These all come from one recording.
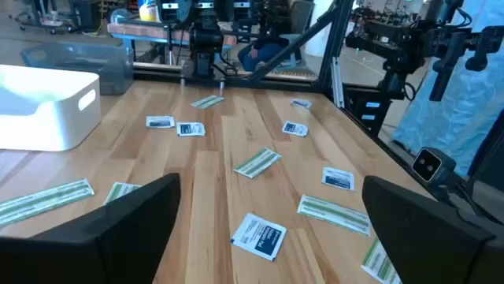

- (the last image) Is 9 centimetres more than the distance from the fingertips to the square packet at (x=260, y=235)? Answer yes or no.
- No.
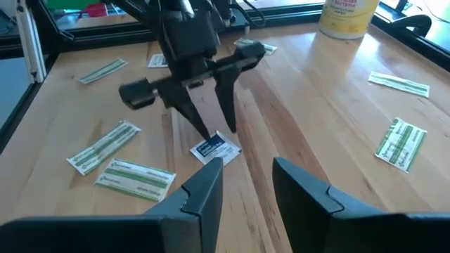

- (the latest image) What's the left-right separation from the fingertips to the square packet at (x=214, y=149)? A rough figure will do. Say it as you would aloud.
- Left three centimetres.
